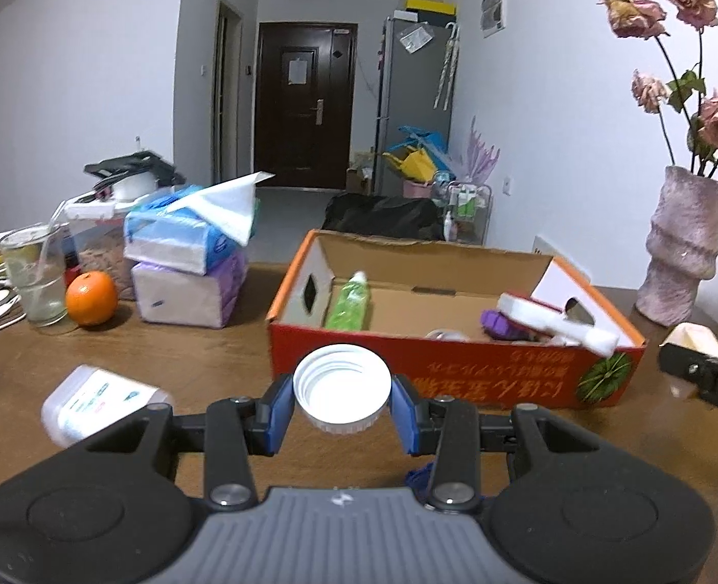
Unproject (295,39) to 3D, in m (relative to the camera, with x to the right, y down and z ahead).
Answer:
(-0.728, -2.992, 3.766)

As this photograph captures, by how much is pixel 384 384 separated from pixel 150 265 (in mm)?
309

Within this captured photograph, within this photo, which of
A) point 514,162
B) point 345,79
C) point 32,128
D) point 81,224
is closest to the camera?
point 81,224

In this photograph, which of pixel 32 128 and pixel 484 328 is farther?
pixel 32 128

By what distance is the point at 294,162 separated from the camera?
445.3cm

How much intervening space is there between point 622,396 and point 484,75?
223.6 centimetres

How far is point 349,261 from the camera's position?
484 millimetres

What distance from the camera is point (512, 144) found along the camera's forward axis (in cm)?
166.6

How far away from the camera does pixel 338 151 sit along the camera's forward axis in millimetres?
4427

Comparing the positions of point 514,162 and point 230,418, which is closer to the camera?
point 230,418

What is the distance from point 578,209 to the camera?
113.7 centimetres

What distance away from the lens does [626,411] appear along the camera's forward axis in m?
0.29

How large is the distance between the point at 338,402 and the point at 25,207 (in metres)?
3.65

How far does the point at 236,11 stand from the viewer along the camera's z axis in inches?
116.20

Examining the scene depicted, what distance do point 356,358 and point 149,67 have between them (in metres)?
2.79

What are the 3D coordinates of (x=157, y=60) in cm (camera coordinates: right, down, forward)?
(-135.2, -157.6, 197.3)

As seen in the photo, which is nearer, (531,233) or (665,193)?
(665,193)

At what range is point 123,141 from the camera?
7.180ft

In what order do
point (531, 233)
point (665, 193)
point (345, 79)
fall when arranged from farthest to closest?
point (345, 79)
point (531, 233)
point (665, 193)

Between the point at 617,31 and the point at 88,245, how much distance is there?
639 millimetres

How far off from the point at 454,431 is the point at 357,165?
4594 mm

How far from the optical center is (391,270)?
48.9 cm

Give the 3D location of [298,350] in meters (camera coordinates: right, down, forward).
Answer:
(-0.044, 0.042, 0.274)
